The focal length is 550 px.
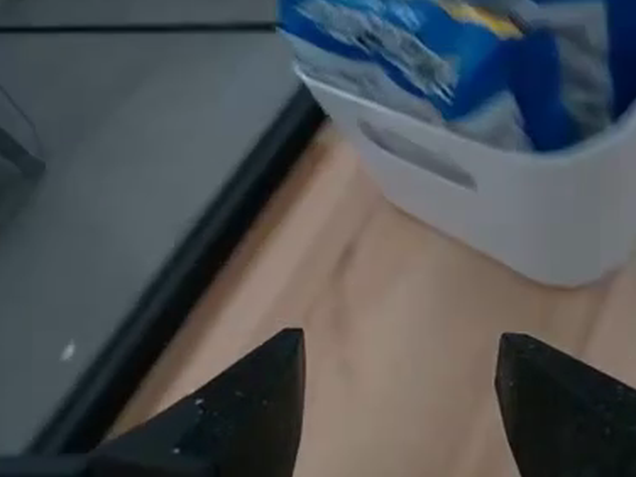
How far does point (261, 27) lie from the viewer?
2249mm

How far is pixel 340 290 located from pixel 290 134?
10.6cm

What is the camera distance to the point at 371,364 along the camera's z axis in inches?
8.70

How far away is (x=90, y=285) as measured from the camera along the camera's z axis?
173.5 cm

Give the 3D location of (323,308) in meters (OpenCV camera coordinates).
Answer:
(0.003, 0.032, 0.249)

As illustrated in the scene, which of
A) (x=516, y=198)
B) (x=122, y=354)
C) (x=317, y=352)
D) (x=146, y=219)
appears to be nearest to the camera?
(x=516, y=198)

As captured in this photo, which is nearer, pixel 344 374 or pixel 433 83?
pixel 433 83

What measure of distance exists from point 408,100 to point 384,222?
85 millimetres

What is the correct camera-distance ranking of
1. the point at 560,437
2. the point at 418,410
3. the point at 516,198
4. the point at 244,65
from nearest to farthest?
the point at 560,437 → the point at 516,198 → the point at 418,410 → the point at 244,65

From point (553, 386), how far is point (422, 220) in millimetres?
179

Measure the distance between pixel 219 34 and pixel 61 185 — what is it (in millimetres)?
883

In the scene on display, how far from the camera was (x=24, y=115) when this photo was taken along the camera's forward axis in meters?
2.679

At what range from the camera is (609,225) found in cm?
17.7

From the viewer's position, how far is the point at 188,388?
0.838 ft

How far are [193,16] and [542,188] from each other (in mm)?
2694

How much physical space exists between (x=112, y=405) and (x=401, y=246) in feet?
0.508

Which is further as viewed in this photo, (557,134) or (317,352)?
(317,352)

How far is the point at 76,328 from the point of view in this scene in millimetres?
1633

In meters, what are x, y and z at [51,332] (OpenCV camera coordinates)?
(-0.789, 0.281, 1.678)

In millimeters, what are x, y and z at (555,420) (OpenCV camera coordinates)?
(35, 27, 78)

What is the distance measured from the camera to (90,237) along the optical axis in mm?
1889

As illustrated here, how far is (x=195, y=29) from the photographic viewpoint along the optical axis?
98.82 inches
